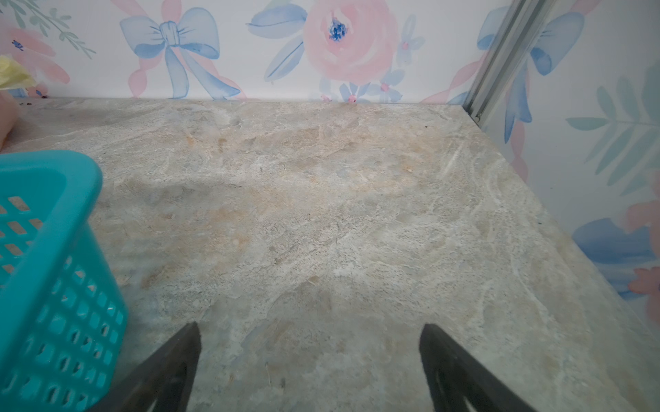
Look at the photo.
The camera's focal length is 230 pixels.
(1) Depth to point (269, 139), please.
Solution: ~0.318 m
(2) Camera distance of point (347, 213)?
Solution: ~0.233 m
(3) Please report the distance between the lens and point (100, 373).
Solution: ~0.131 m
